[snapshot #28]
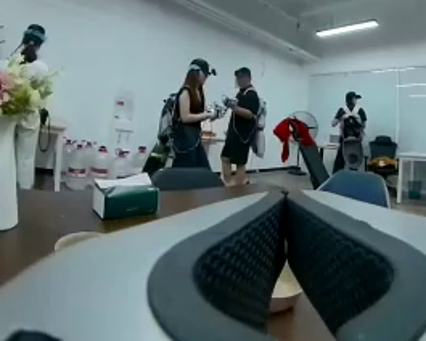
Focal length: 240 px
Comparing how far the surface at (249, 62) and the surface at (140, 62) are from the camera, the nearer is the surface at (140, 62).
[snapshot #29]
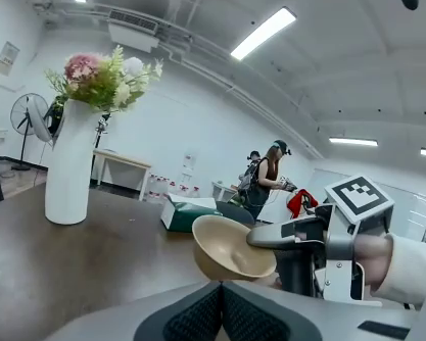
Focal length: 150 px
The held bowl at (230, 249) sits 0.2 m from the camera.
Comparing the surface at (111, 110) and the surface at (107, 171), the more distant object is the surface at (107, 171).
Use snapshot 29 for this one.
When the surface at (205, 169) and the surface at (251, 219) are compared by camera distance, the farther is the surface at (205, 169).
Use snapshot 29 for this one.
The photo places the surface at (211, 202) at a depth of 0.5 m.
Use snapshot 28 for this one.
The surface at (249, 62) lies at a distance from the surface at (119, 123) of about 2.6 m.
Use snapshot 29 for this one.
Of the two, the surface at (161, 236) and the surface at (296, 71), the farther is the surface at (296, 71).
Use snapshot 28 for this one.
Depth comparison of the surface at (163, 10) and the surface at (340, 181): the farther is the surface at (163, 10).
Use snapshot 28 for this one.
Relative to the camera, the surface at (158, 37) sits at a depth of 3.3 m.
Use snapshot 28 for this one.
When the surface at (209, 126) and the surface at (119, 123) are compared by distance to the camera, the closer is the surface at (119, 123).
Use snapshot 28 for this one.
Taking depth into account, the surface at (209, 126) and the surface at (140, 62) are 1.5 m apart.
